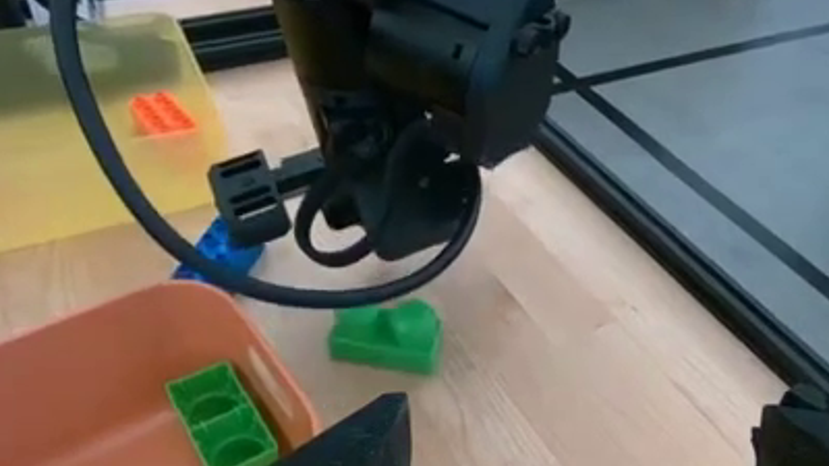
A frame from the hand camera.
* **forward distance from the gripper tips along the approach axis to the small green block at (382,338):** 0.262 metres
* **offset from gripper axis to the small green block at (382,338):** 0.086 metres left, then 0.101 metres down
